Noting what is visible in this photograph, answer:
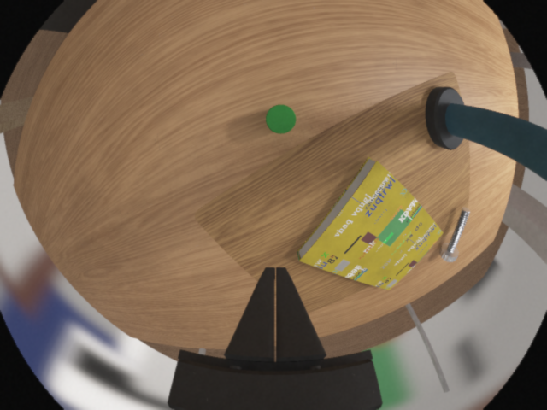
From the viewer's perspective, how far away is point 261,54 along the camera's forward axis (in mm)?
135

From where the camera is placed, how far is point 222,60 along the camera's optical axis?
13.6cm

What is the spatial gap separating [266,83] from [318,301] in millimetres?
359

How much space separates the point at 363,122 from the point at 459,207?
29.1cm

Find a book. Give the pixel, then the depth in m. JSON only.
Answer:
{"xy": [372, 231], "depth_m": 0.211}

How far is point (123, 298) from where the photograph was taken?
1.086 feet

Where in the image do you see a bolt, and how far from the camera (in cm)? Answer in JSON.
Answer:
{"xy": [449, 249], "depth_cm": 24.0}

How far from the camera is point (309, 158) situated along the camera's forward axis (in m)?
0.187

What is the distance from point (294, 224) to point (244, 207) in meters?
0.066

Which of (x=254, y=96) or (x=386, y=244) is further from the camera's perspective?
(x=386, y=244)

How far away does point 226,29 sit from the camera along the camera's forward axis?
0.118 meters

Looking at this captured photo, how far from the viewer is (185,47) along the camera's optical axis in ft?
0.405

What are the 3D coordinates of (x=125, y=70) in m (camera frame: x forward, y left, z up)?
(0.122, 0.178, 0.161)

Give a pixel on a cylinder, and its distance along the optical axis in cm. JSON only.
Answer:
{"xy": [280, 119], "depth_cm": 13.5}

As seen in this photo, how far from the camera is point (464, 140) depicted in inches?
6.55

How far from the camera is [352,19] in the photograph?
0.359ft

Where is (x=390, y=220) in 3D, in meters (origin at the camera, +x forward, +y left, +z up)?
(0.205, -0.153, -0.021)

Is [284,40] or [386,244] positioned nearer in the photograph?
[284,40]

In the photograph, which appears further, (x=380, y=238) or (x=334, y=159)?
(x=380, y=238)

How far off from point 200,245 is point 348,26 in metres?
0.332
